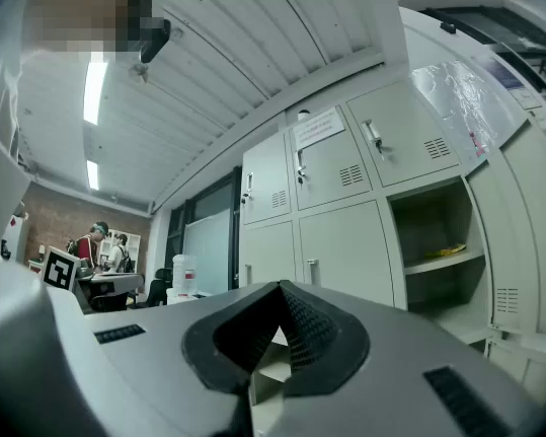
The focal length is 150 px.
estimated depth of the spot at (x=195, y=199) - 119.7 in
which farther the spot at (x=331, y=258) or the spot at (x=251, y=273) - The spot at (x=251, y=273)
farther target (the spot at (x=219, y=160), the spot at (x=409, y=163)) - The spot at (x=219, y=160)
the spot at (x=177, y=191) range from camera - 111.1 in
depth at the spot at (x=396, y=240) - 13.3 in
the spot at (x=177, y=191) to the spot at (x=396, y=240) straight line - 134.4 in
